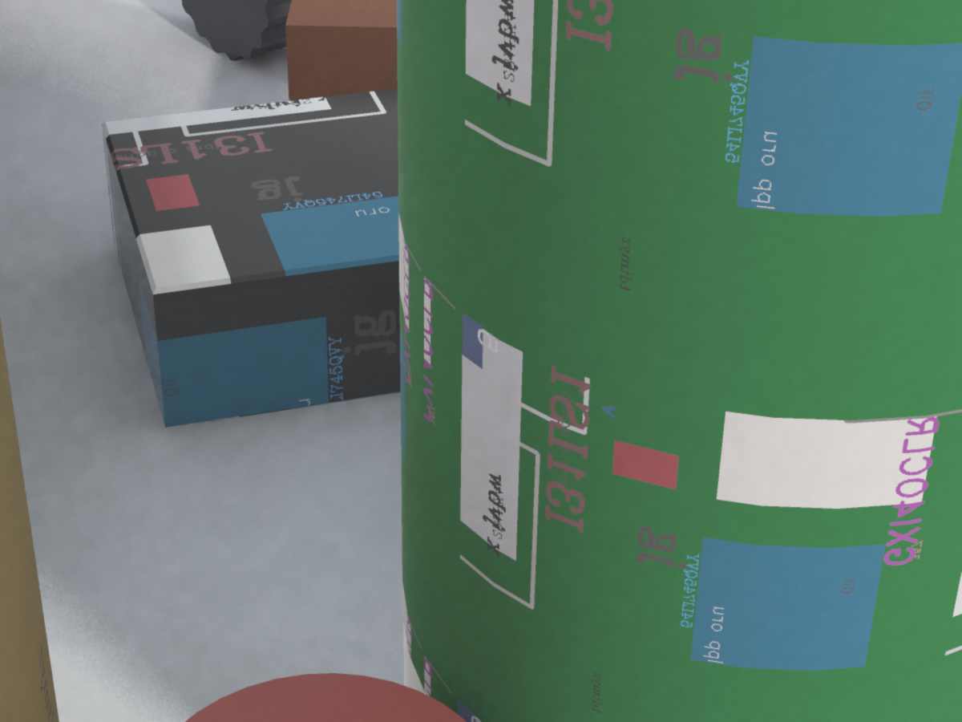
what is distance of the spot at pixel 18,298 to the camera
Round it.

Roughly 40 centimetres.

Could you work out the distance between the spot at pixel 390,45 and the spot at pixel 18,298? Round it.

My estimate is 10 centimetres.

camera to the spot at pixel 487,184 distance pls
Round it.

19 centimetres or so.

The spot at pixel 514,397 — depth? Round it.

The spot at pixel 514,397 sits about 20 centimetres away.

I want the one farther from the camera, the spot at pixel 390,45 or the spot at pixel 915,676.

The spot at pixel 390,45 is further.

